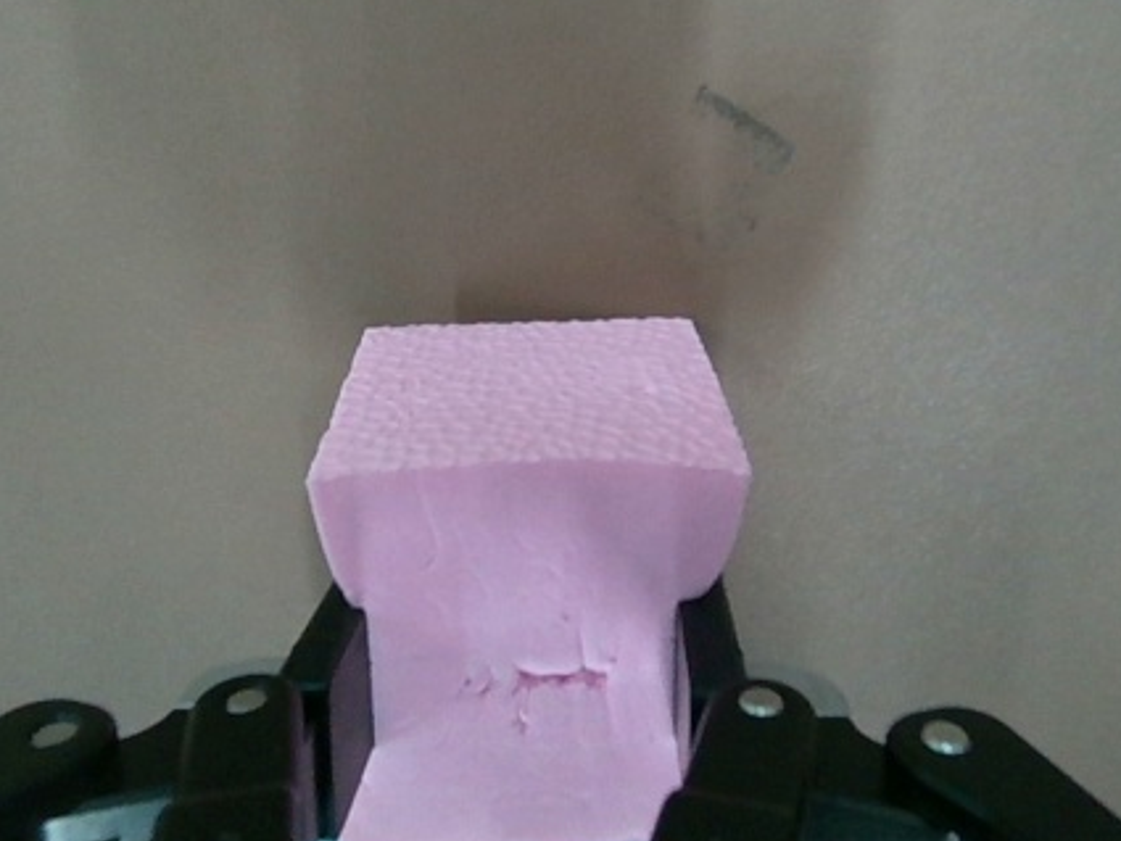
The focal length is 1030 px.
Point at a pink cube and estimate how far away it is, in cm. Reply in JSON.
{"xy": [526, 612], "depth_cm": 14.3}
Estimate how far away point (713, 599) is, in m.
0.15
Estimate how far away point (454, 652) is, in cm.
14.4
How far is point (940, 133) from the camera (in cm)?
17.4
